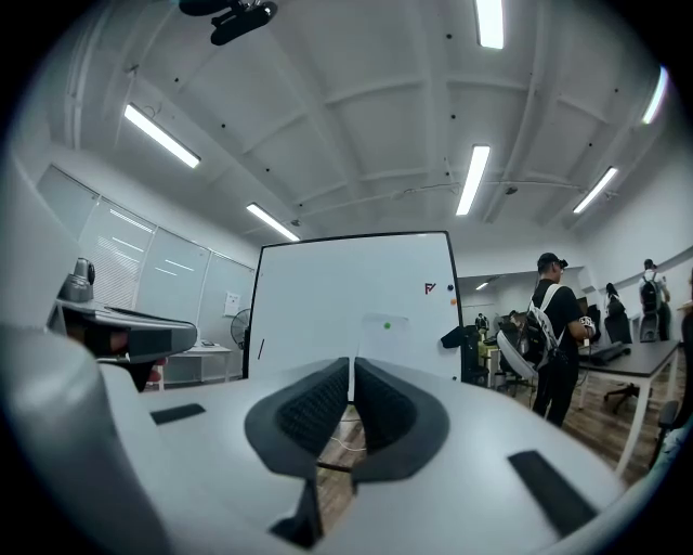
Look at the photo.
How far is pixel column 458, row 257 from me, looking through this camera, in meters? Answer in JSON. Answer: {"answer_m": 3.71}
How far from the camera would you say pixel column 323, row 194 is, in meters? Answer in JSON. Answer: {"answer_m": 3.45}
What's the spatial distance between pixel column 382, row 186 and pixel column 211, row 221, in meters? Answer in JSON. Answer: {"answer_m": 3.98}
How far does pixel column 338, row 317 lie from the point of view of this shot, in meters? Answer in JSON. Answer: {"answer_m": 0.86}
